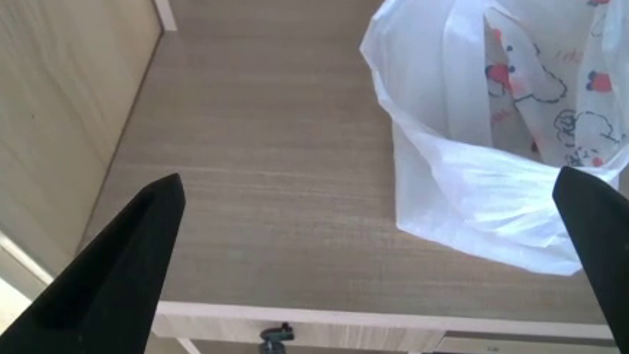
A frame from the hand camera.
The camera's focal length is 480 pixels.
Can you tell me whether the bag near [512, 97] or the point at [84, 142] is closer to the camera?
The point at [84, 142].
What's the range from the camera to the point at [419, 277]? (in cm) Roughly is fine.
37 centimetres.
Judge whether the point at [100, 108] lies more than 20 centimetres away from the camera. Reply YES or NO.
YES.
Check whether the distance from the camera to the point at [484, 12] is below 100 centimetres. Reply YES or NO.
YES.
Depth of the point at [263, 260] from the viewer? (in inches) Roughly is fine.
15 inches.
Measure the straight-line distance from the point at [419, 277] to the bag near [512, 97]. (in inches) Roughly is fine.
8 inches.
